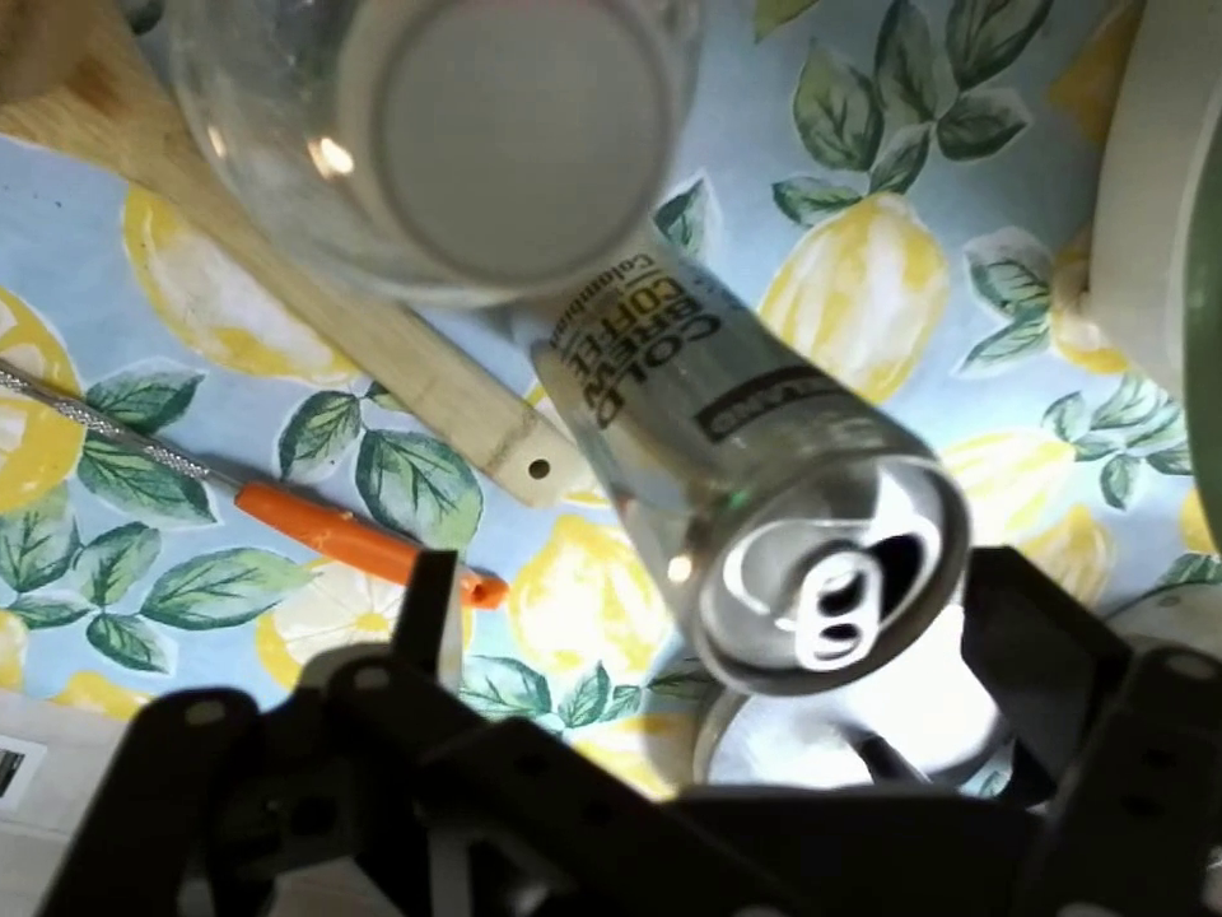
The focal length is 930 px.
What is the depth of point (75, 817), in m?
1.405
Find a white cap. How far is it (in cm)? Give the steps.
Location: (511, 106)
Opposite edges: (348, 145), (672, 145)
Span in the image = 672 - 348 = 324 px
Real span ~ 2.6 cm
Distance = focal length * real span / span in the image = 930 * 2.6 / 324 = 7.5 cm
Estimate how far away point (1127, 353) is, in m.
0.333
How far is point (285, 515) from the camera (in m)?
0.299
